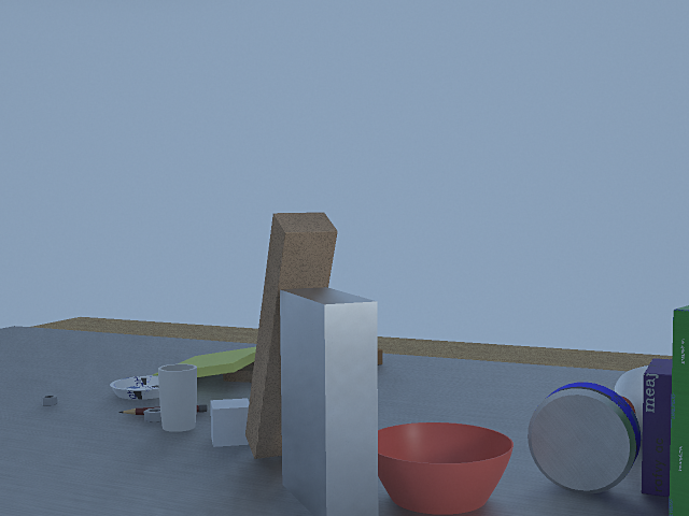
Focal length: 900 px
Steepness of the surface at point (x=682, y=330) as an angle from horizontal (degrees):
90°
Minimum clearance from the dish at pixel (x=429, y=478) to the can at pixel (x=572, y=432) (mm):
21 millimeters
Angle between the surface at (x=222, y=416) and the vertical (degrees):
0°
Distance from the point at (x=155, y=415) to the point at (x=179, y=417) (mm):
52 millimeters
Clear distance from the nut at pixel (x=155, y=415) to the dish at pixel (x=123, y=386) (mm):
82 millimeters
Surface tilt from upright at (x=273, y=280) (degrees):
1°
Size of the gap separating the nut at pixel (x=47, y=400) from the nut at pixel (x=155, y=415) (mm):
137 millimeters
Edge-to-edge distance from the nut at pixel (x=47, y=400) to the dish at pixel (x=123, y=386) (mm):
62 millimeters
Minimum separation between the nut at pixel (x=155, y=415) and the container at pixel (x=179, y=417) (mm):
16 millimeters
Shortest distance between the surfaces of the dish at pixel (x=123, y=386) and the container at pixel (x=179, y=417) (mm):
114 millimeters
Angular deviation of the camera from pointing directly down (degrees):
85°
